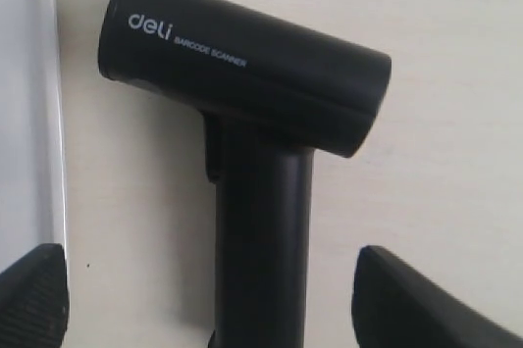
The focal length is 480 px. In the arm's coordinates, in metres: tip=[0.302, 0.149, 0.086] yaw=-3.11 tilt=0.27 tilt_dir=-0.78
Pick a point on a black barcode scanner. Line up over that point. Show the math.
Black barcode scanner: at (282, 90)
Where the gripper would land: (244, 204)
Offset right in the image ≈ 0.012 m
Offset up in the image ≈ 0.046 m
Image right, in the arm's axes = (cos(yaw), sin(yaw)) = (cos(-3.11), sin(-3.11)) = (-1.000, -0.032)
Image up, in the arm's axes = (-sin(yaw), cos(yaw)) = (0.032, -1.000)
Move = offset right × image right + offset up × image up = 0.012 × (-1.000, -0.032) + 0.046 × (0.032, -1.000) = (-0.011, -0.046) m
New position = tip + move = (0.302, 0.149) + (-0.011, -0.046) = (0.291, 0.103) m
Distance to move = √((-0.011)² + (-0.046)²) = 0.047 m
Lined up before moving (within 0.02 m)? 0.047 ≥ 0.02, so no
